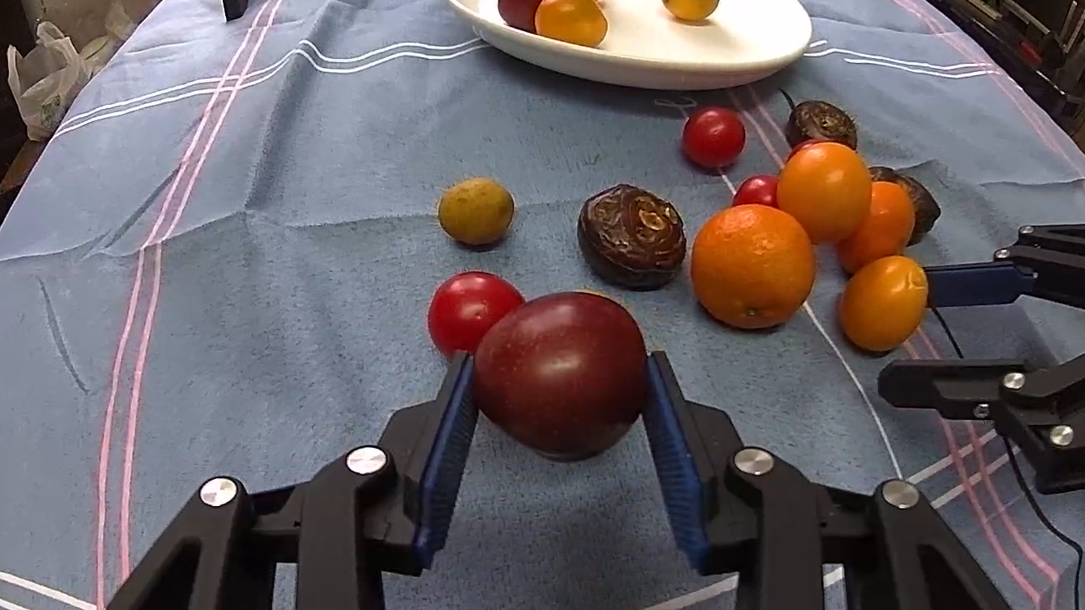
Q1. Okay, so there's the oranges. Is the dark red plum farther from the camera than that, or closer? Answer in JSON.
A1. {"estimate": "closer"}

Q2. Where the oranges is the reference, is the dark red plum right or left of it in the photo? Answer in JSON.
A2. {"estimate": "left"}

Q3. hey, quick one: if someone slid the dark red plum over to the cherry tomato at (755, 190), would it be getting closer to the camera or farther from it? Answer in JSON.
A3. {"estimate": "farther"}

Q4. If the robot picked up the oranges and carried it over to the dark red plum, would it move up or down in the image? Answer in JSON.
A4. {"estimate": "down"}

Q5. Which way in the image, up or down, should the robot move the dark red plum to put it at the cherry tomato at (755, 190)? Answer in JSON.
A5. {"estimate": "up"}

